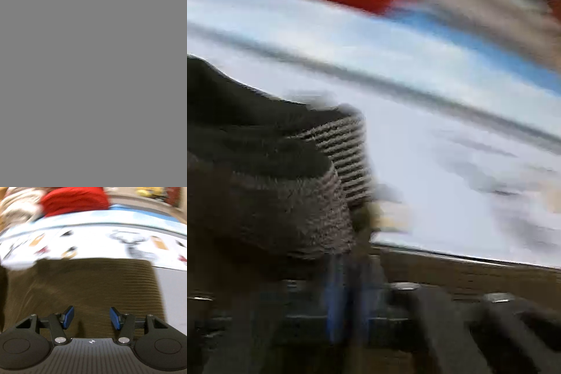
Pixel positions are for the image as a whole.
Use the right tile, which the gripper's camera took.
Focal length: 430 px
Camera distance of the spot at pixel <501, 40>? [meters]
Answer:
1.43 metres
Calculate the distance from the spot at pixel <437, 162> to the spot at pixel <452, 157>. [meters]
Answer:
0.04 metres
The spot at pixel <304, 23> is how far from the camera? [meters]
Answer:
0.78 metres
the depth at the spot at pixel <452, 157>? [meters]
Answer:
0.66 metres
